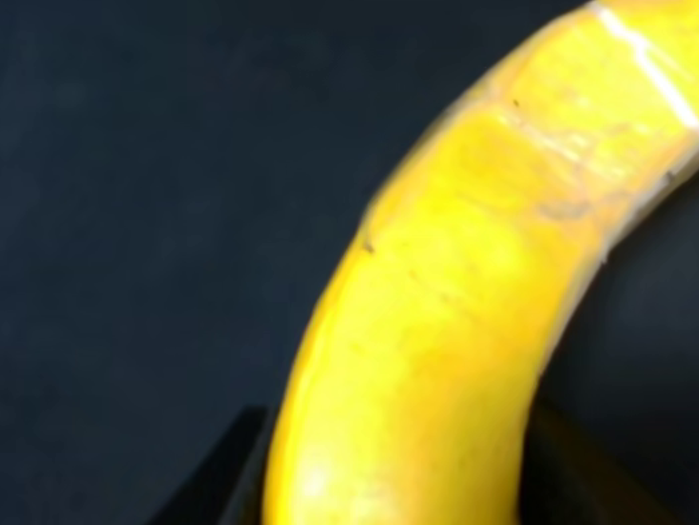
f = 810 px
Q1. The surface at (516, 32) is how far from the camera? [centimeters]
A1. 15.8 cm

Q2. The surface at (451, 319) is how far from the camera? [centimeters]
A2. 8.9 cm

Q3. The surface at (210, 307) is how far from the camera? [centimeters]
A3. 15.0 cm

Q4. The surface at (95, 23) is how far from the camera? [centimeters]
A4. 14.8 cm

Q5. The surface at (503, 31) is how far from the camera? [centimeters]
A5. 15.8 cm

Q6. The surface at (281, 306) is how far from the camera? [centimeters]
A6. 15.2 cm

